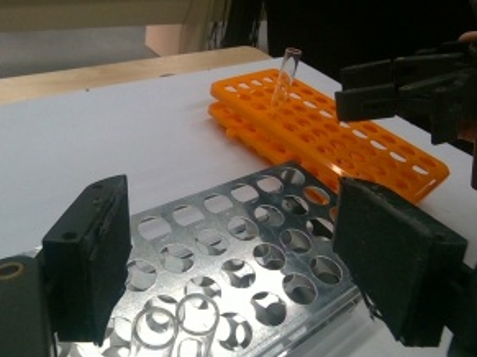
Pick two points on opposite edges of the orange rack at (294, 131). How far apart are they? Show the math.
Real size ≈ 24.1 cm
Opposite edges: (215, 82), (420, 197)
Size in the image = √((420 − 215)² + (197 − 82)²) = 235 px
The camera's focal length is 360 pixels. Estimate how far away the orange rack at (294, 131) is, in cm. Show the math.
Depth = focal length × real size ÷ size in the image = 360 × 24.1 ÷ 235 = 36.9 cm
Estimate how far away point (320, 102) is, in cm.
42.1
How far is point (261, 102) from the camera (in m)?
0.40
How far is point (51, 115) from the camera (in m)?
0.40
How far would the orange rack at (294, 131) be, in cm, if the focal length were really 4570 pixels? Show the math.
Depth = focal length × real size ÷ size in the image = 4570 × 24.1 ÷ 235 = 468.7 cm
